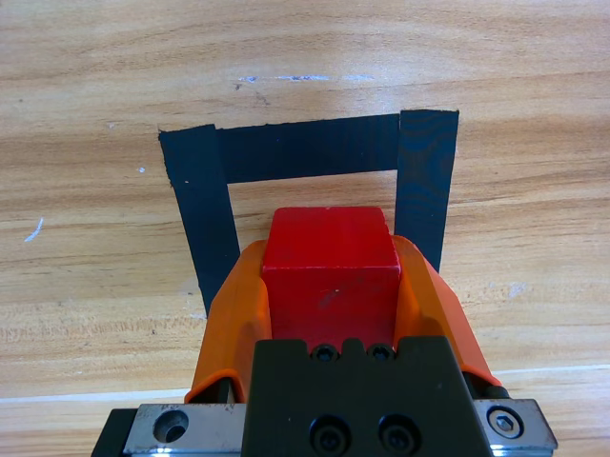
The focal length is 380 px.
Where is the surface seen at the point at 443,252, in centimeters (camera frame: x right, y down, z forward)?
(5.7, 0.9, 15.2)

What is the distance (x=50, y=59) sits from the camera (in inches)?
4.59

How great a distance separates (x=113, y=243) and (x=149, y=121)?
0.174 feet

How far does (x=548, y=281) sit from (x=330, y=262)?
111mm

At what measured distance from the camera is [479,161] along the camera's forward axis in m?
0.134

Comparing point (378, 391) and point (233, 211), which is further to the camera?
point (233, 211)

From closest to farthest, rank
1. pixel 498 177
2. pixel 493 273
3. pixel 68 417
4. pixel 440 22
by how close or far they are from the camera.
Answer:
pixel 440 22, pixel 498 177, pixel 493 273, pixel 68 417

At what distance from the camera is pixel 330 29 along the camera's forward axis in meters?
0.113

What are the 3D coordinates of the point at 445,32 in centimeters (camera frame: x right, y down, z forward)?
(4.3, -6.1, 11.4)

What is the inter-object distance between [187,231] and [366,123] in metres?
0.079

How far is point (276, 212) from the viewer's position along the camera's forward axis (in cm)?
13.5

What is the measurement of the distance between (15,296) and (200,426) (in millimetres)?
139

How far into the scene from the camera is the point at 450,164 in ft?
0.440

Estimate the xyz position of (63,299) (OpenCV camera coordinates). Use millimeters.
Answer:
(-105, 30, 162)

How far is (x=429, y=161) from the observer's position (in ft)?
0.439

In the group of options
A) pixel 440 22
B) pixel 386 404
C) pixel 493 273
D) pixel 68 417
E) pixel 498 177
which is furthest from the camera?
pixel 68 417

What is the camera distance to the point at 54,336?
0.566ft

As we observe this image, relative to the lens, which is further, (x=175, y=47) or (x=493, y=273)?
(x=493, y=273)

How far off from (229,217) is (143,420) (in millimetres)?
83

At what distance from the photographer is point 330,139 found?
0.425 feet

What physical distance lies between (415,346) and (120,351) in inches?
6.08

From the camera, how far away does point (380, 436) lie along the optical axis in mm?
60
